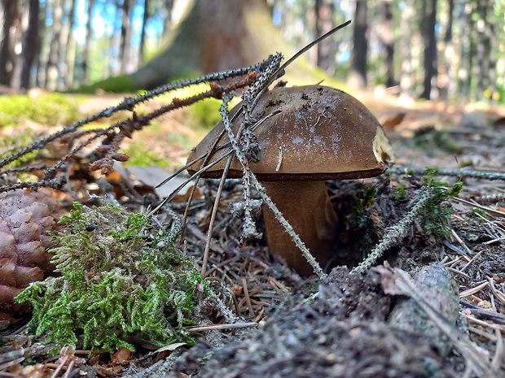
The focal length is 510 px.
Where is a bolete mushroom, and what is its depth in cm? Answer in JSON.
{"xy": [305, 162], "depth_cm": 18.8}
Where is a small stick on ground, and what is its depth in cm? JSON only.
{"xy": [396, 231], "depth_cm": 20.2}
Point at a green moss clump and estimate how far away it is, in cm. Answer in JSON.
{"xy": [114, 284], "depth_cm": 17.7}
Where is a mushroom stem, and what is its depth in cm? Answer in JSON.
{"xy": [303, 221], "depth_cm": 23.3}
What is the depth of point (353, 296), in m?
0.156
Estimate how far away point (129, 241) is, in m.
0.192
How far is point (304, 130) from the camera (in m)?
0.196
